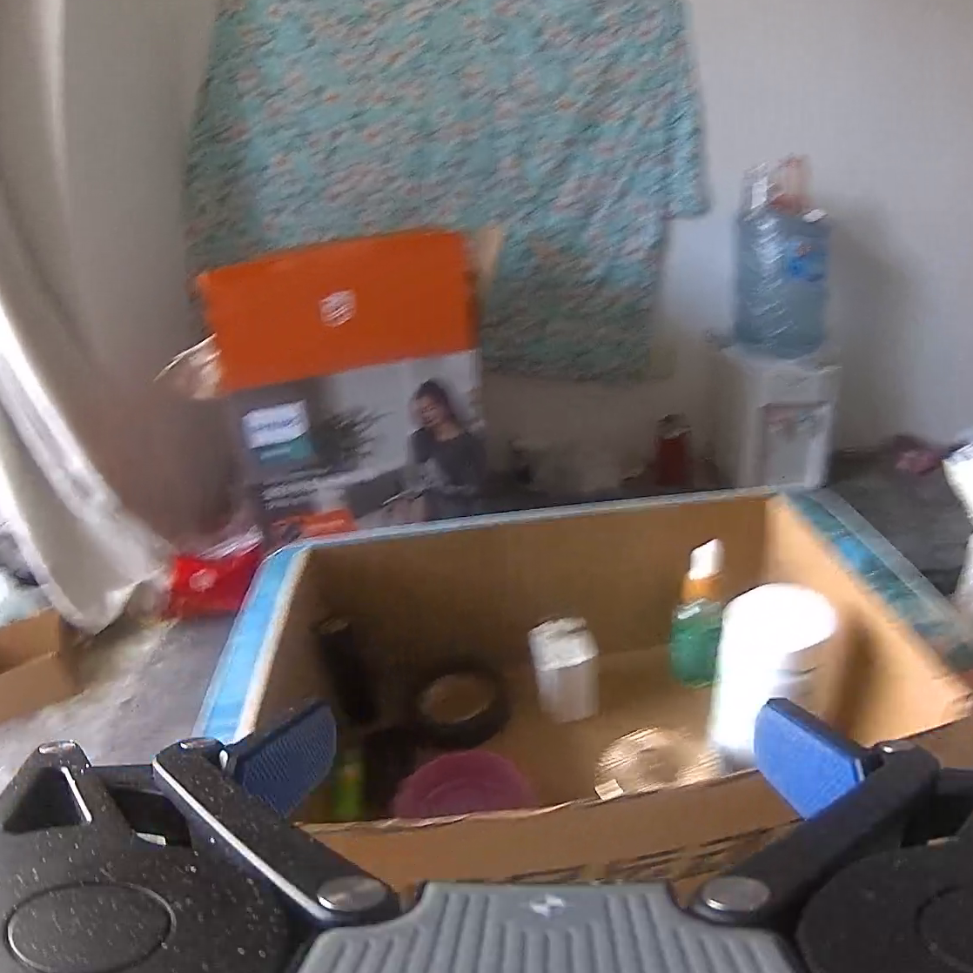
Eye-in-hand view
1. If a gripper meant to grasp the rightmost of the white cylindrical jar or the charger in the image slipped onto the other one, which did it end up grasping?
the charger
2. If the image were mirrored left-to-right, which side would the charger be on relative to the white cylindrical jar, left or right?
right
3. Which way should the wrist camera pan, left or right, to push the green dropper bottle at [694, 621] out of the image soonest?
left
4. For a narrow frame that holds only half the photo, left or right, which half should go in so the green dropper bottle at [694, 621] is included?
right
